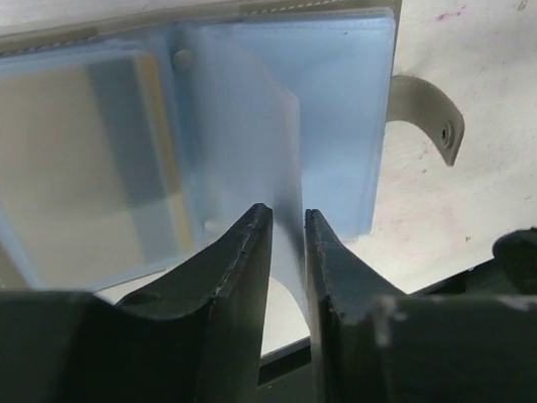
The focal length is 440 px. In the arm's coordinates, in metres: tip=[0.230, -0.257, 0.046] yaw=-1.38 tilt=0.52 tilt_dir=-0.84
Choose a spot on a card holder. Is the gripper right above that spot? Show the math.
Card holder: pixel (342, 80)
Where the gripper would land: (285, 213)
Error right in the image ≈ 0.026 m
Error up in the image ≈ 0.040 m
Image right, in the arm's axes = (cos(yaw), sin(yaw)) = (cos(-1.38), sin(-1.38)) = (0.190, -0.982)
Image up, in the arm's axes = (-sin(yaw), cos(yaw)) = (0.982, 0.190)
Move = error right × image right + error up × image up = 0.026 × (0.190, -0.982) + 0.040 × (0.982, 0.190) = (0.044, -0.018) m
New position = tip + move = (0.230, -0.257) + (0.044, -0.018) = (0.274, -0.275) m
Distance to move = √(0.044² + (-0.018)²) = 0.048 m
Lined up (within 0.02 m)? 0.048 ≥ 0.02, so no
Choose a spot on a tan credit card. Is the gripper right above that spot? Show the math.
Tan credit card: pixel (42, 150)
Where the gripper would land: (285, 213)
Error right in the image ≈ -0.068 m
Error up in the image ≈ 0.025 m
Image right, in the arm's axes = (cos(yaw), sin(yaw)) = (cos(-1.38), sin(-1.38)) = (0.190, -0.982)
Image up, in the arm's axes = (-sin(yaw), cos(yaw)) = (0.982, 0.190)
Move = error right × image right + error up × image up = -0.068 × (0.190, -0.982) + 0.025 × (0.982, 0.190) = (0.012, 0.072) m
New position = tip + move = (0.230, -0.257) + (0.012, 0.072) = (0.242, -0.185) m
Distance to move = √(0.012² + 0.072²) = 0.073 m
Lined up (within 0.02 m)? 0.073 ≥ 0.02, so no
